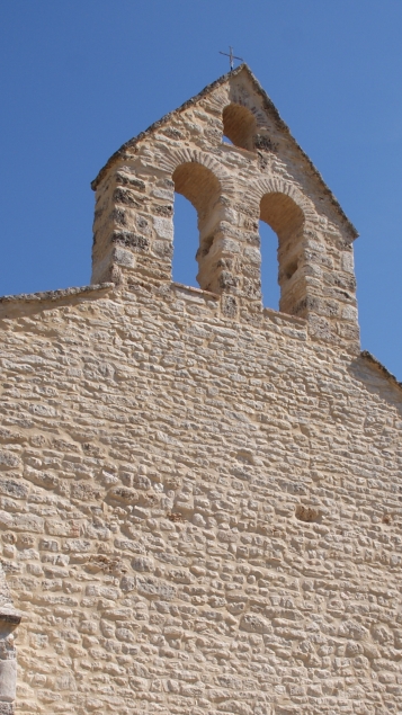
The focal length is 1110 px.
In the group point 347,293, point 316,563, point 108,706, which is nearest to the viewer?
point 108,706

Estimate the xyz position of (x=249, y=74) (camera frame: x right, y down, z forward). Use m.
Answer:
(0.52, -2.98, 12.16)

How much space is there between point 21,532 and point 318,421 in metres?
3.28

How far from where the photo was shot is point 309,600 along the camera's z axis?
9.52 metres

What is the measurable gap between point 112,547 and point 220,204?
12.9 ft

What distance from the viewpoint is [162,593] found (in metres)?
8.83

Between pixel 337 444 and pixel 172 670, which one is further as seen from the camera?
pixel 337 444

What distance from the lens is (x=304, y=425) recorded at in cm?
1040

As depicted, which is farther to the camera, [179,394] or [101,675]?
[179,394]

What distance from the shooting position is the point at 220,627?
29.4 ft

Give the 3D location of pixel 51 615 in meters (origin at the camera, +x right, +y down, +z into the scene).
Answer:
(-1.13, 1.94, 8.27)

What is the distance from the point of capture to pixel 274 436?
400 inches

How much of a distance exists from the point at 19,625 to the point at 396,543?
386cm

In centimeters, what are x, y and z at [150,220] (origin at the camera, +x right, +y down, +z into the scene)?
(-47, -126, 1054)

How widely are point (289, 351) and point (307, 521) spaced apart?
1753 mm

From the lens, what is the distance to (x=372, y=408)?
10.9 metres

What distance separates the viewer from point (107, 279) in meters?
10.1

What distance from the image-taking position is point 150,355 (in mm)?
9883

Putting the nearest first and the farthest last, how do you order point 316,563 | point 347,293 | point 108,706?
point 108,706, point 316,563, point 347,293

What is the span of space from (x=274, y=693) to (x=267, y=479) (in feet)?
6.30

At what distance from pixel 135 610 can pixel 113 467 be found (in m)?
1.21

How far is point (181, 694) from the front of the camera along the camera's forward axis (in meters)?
8.53

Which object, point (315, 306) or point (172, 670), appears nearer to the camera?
point (172, 670)
